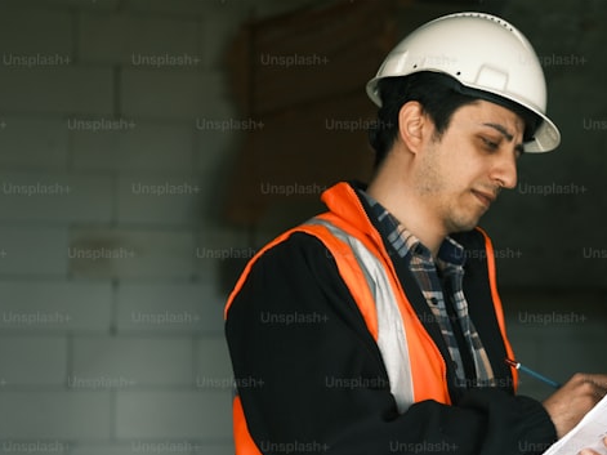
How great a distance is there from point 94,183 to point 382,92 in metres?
4.83

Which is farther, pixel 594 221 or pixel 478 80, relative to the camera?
pixel 594 221

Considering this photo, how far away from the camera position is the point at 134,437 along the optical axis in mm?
7456

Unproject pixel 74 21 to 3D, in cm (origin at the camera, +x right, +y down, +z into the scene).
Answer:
(-118, -107, 751)

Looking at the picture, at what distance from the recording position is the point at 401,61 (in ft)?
9.15

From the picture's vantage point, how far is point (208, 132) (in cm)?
761

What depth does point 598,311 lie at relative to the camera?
8.05 metres

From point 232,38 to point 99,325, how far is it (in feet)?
5.51

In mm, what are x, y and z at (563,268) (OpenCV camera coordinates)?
(1300, 205, 7002)

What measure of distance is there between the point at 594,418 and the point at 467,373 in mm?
406

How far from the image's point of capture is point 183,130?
7.59 metres

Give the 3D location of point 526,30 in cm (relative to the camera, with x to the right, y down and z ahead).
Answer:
(90, -79, 568)

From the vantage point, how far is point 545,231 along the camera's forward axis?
6.67m

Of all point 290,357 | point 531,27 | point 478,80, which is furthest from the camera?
point 531,27

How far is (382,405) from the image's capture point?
2.21 metres

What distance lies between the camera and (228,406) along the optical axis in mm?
7572

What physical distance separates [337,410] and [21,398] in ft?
17.7

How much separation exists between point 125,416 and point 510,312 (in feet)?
7.14

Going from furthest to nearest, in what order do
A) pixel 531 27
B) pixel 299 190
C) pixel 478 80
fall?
pixel 299 190, pixel 531 27, pixel 478 80

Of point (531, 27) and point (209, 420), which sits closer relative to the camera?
point (531, 27)

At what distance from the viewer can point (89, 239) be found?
24.6 ft

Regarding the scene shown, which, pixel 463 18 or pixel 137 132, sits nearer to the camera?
pixel 463 18

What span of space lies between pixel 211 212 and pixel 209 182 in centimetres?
16
